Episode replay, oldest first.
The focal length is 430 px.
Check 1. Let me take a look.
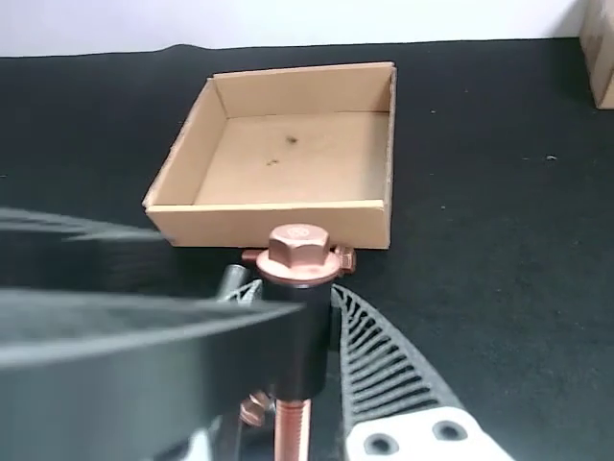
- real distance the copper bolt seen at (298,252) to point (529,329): 18.6 centimeters
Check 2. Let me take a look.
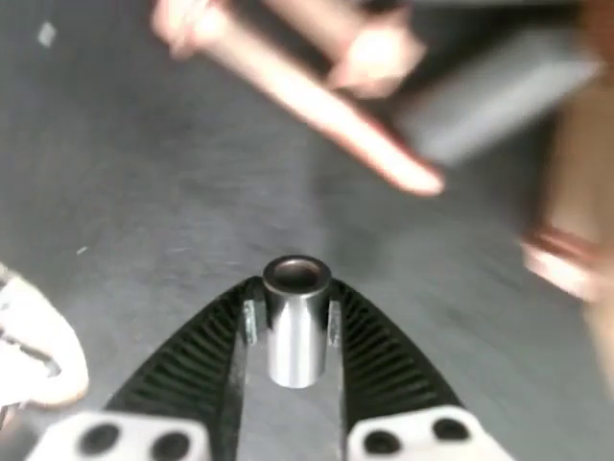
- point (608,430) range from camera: 16.5 centimeters
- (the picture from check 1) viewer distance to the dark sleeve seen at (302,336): 11.4 centimeters
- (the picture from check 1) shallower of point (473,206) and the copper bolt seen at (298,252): The copper bolt seen at (298,252)
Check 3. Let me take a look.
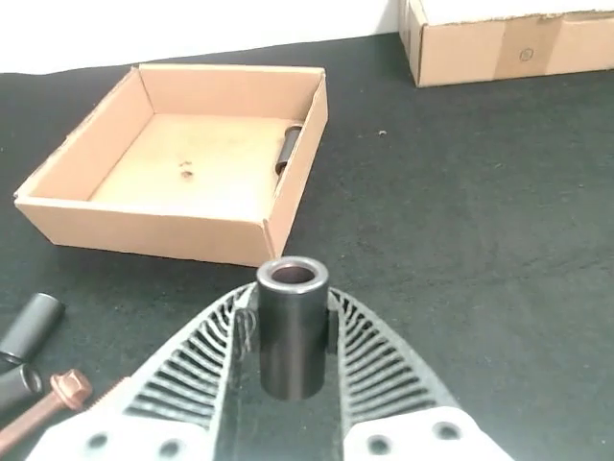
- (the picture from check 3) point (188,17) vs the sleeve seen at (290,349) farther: Point (188,17)
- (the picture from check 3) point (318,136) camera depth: 33.0 centimeters
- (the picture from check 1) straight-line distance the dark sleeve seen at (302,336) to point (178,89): 44.0 centimeters
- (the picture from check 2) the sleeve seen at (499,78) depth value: 10.4 centimeters
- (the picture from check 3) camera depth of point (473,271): 24.1 centimeters
